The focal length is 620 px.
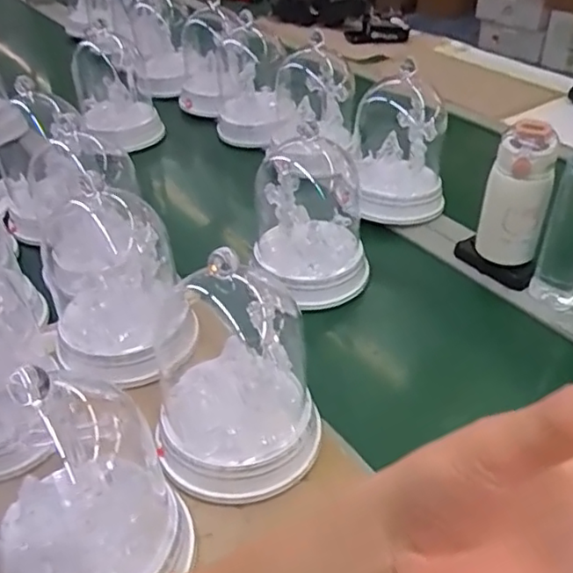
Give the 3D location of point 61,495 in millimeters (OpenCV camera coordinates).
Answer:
(-171, 159, 471)

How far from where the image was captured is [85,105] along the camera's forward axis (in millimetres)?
1131

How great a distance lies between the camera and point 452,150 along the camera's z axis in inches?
44.93

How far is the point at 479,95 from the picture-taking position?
5.488ft

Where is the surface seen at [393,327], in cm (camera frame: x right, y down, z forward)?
(17.0, 6.5, 98.4)

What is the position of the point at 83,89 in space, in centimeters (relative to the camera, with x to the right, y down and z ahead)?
(-39.9, -38.6, 123.6)

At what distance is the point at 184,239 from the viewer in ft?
4.086

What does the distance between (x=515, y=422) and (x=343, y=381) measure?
0.843 meters

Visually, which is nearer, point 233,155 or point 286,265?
point 286,265

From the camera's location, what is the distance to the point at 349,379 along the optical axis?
103.8 centimetres

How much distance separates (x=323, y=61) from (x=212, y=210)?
354 mm

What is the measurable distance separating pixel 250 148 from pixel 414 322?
1.394 feet

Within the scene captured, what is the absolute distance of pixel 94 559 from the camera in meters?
0.450

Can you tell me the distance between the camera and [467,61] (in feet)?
5.336

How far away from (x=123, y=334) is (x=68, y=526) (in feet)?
0.763

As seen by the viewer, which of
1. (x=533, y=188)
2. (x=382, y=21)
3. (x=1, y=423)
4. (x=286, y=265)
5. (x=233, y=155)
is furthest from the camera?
(x=382, y=21)

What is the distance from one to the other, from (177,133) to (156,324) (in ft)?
2.221

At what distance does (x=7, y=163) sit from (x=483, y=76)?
1.192m

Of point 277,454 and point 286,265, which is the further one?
point 286,265

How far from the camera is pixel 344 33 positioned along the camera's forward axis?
64.13 inches

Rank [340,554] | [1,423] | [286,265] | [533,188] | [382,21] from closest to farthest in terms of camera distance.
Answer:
[340,554]
[1,423]
[533,188]
[286,265]
[382,21]

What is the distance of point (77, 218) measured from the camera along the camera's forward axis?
0.696 m

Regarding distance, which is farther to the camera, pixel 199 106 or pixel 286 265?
pixel 199 106
